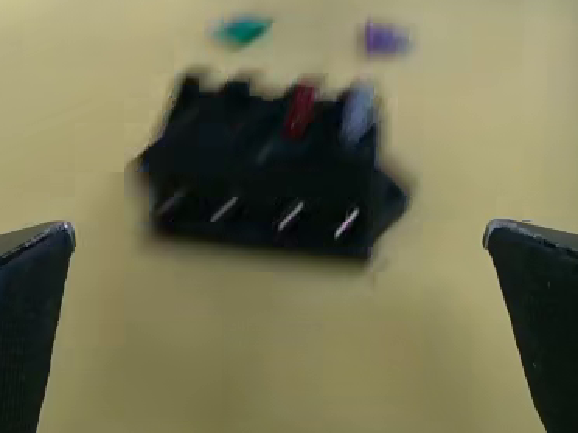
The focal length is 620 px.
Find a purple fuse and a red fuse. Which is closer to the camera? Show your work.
Purple fuse: at (381, 38), depth ≈ 24.9 cm
Red fuse: at (302, 110), depth ≈ 16.4 cm
Comparison: 16.4 < 24.9
Closer to the camera: red fuse
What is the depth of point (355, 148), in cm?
15.9
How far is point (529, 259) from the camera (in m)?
0.091
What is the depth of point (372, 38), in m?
0.249
